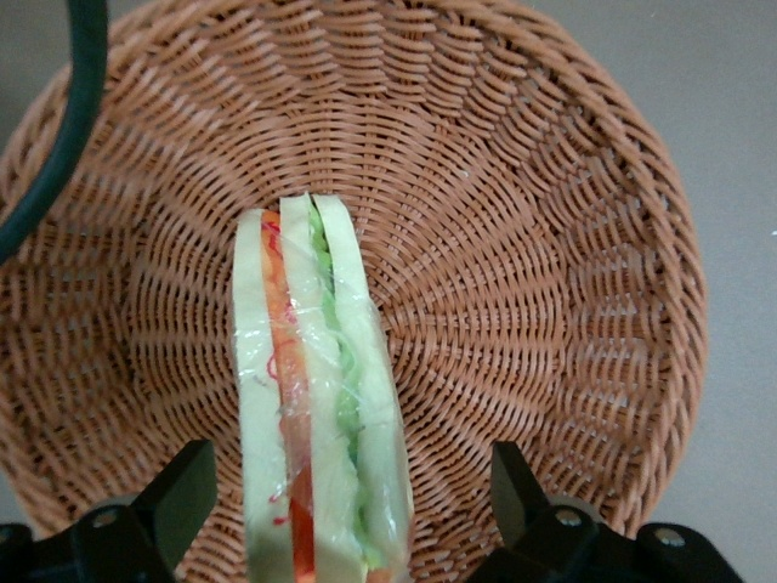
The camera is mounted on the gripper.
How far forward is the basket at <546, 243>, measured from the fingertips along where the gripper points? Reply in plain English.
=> The basket at <546, 243> lies ahead of the gripper tips, along the gripper axis, by 72 millimetres.
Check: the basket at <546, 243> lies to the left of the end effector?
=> No.
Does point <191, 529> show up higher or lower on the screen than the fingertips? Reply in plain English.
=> Point <191, 529> is lower in the photo.
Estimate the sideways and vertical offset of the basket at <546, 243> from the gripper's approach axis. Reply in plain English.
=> Aligning the claw with the basket at <546, 243> in the gripper's own frame takes 86 millimetres right and 67 millimetres up.
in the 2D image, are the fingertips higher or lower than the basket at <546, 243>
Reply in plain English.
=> The fingertips are lower in the 2D image.
